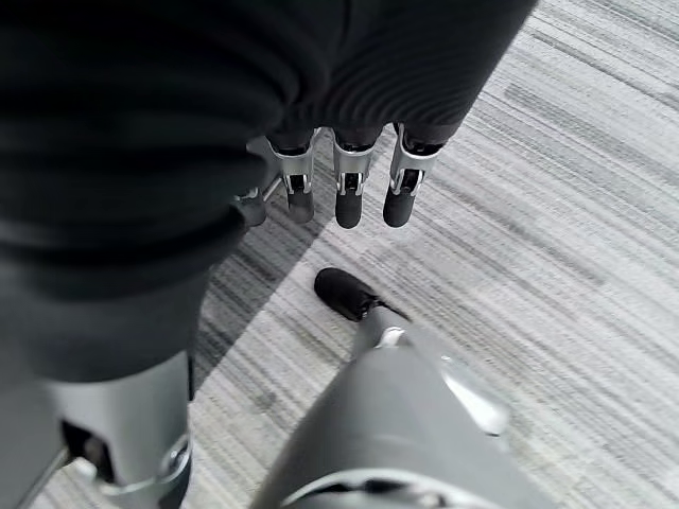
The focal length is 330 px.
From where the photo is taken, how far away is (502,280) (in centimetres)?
52.7

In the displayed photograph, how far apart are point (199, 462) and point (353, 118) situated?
612 millimetres

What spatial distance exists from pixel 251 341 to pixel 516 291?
43.1 cm

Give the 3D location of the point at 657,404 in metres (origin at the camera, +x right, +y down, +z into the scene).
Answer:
(0.477, 0.189, 0.475)

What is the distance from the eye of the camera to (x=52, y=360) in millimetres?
61

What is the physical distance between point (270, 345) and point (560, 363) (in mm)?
446

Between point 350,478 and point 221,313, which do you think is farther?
point 221,313

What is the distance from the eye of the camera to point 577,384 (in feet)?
1.619

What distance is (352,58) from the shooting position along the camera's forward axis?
0.069m

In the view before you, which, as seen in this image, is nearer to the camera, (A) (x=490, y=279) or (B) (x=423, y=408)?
(B) (x=423, y=408)

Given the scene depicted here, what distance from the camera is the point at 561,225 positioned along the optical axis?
528 mm

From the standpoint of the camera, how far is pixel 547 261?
0.523 metres

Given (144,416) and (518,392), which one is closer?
(144,416)

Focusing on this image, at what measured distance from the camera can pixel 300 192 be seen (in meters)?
0.173

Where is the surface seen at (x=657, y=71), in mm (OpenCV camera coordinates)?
(548, -330, 538)

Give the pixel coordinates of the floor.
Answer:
[552, 211]

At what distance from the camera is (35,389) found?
24.9 cm
